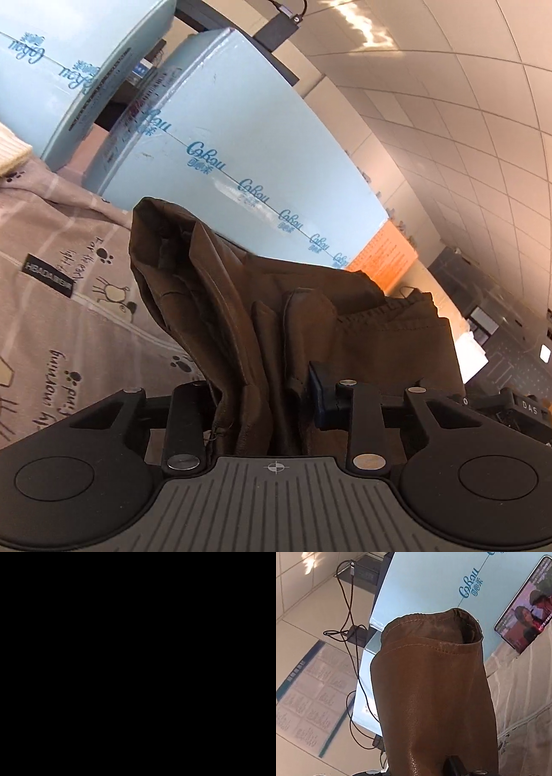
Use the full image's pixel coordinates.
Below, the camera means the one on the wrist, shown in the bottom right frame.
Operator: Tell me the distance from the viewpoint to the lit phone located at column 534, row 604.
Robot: Roughly 0.34 m
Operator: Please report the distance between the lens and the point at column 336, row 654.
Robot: Roughly 2.73 m
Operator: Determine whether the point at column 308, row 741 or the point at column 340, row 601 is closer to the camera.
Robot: The point at column 308, row 741
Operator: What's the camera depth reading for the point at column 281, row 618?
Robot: Roughly 2.80 m
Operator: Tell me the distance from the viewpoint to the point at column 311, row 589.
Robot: Roughly 3.16 m
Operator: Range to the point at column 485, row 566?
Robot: Roughly 0.35 m
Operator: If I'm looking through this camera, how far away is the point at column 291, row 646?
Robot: Roughly 2.62 m
